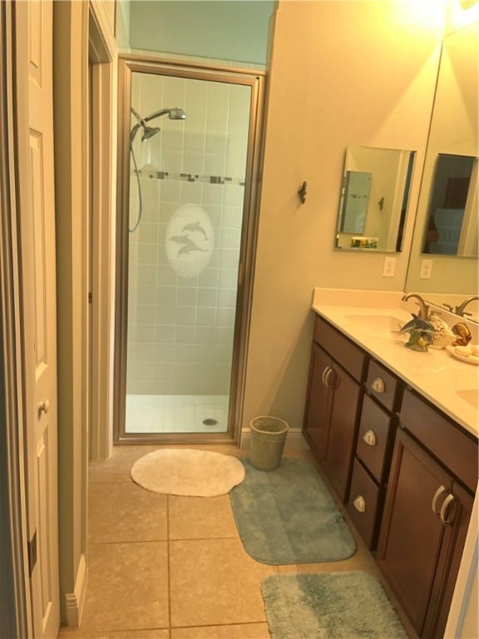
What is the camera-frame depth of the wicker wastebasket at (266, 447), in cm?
259.8
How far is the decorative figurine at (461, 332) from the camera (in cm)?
213.3
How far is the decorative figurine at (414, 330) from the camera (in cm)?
205.9
